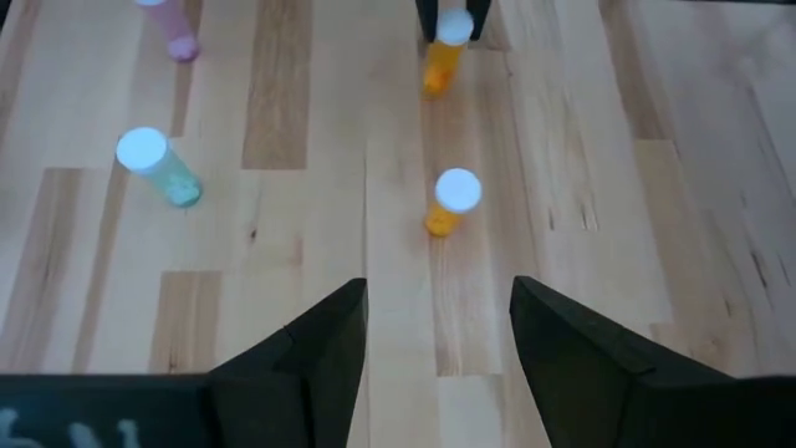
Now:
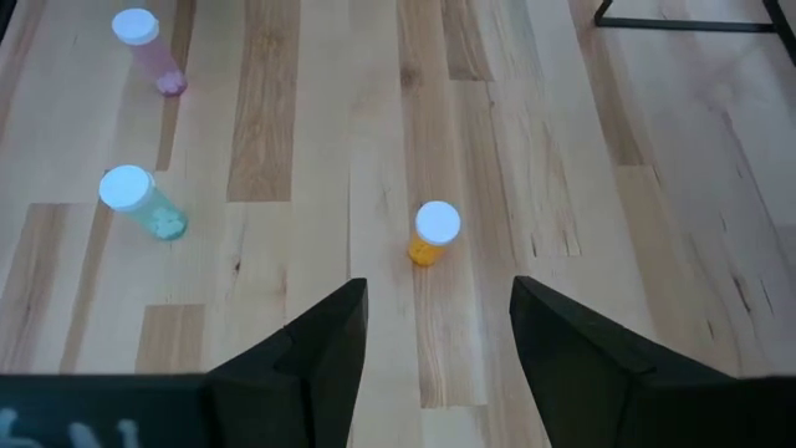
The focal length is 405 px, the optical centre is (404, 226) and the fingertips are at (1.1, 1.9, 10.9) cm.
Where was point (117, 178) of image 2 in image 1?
[133, 141]
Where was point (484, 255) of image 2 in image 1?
[501, 227]
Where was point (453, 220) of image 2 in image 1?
[473, 187]
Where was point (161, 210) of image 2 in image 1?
[177, 176]
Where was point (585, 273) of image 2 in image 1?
[602, 248]
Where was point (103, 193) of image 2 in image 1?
[120, 156]
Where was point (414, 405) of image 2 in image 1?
[430, 374]
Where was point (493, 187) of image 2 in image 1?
[511, 158]
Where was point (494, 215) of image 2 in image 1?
[511, 187]
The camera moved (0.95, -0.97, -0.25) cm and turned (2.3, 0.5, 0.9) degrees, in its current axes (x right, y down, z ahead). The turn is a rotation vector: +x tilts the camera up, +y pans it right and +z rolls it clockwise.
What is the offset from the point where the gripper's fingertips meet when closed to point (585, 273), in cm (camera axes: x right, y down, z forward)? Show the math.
In image 1: (602, 248)
Lens distortion: small
Corrected for the turn = (602, 248) rotated by (-2.3, -0.5, -0.9) degrees = (599, 261)
Parallax in x = 599 − 585 = 14 px
Pixels from centre = 599 − 404 = 195 px
Depth = (focal length × move right − pixels from centre × move ahead) ÷ parallax = (405 × 0.95 − 195 × (-0.25)) ÷ 14 = (384.75 − (-48.75)) ÷ 14 = 433.5 ÷ 14 = 31.0 cm
Right of the camera = (x − centre x) × depth ÷ focal length = (585 − 404) × 31.0 ÷ 405 = 13.9 cm
Down from the camera = (y − centre y) × depth ÷ focal length = (273 − 226) × 31.0 ÷ 405 = 3.6 cm
Offset = (right, down, depth) − fingertips = (13.9, 3.6, 31.0) − (1.1, 1.9, 10.9) = (12.8, 1.7, 20.1) cm
Between the fingers? no
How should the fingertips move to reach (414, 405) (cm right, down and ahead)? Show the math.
In image 1: (430, 374)
Lens distortion: small
Corrected for the turn = (430, 374) rotated by (-2.3, -0.5, -0.9) degrees = (429, 392)
Parallax in x = 429 − 414 = 15 px
Pixels from centre = 429 − 404 = 25 px
Depth = (focal length × move right − pixels from centre × move ahead) ÷ parallax = (405 × 0.95 − 25 × (-0.25)) ÷ 15 = (384.75 − (-6.25)) ÷ 15 = 391 ÷ 15 = 26.1 cm
Right of the camera = (x − centre x) × depth ÷ focal length = (414 − 404) × 26.1 ÷ 405 = 0.6 cm
Down from the camera = (y − centre y) × depth ÷ focal length = (405 − 226) × 26.1 ÷ 405 = 11.5 cm
Offset = (right, down, depth) − fingertips = (0.6, 11.5, 26.1) − (1.1, 1.9, 10.9) = (-0.5, 9.6, 15.2) cm
Between the fingers? no
